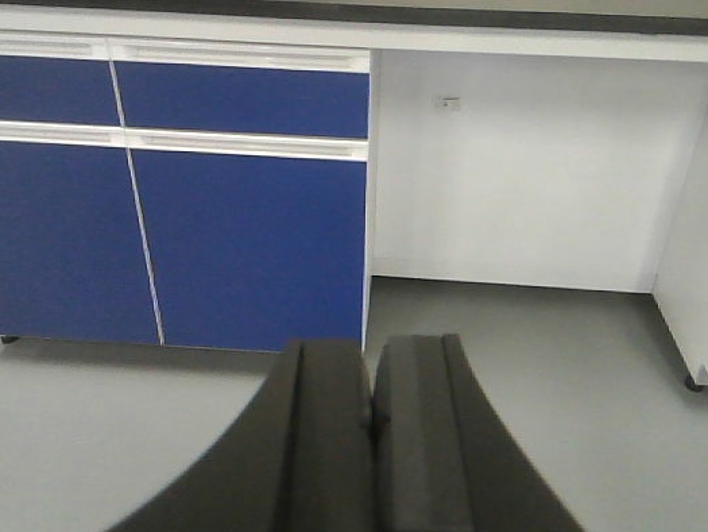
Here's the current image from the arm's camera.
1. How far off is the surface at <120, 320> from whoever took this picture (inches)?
51 inches, roughly.
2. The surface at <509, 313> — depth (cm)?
146 centimetres, roughly.
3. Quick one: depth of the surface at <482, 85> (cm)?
That's 130 centimetres.
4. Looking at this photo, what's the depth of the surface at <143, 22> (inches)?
The camera is 37 inches from the surface at <143, 22>.
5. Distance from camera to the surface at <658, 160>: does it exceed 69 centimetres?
Yes
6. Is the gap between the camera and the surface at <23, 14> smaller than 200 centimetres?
Yes
